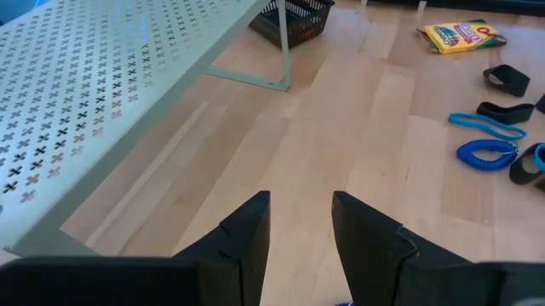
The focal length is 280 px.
[request] From the camera's perspective, if the gripper moves sideways to knock the blue coil located at (500,147) aside, is the gripper side closest to the blue coil located at (500,147) its left or right?
A) right
B) left
[reply] A
[request] Which border of the frame, left or right, lies furthest from the blue coil located at (500,147)?
A) right
B) left
[reply] B
